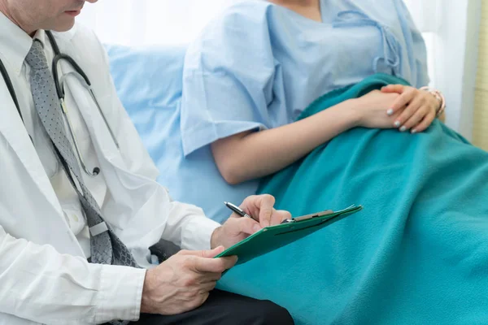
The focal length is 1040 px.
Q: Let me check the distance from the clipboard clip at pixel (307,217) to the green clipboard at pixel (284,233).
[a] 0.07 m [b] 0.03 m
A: a
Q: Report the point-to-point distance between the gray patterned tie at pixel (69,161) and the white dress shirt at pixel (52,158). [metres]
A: 0.04 m
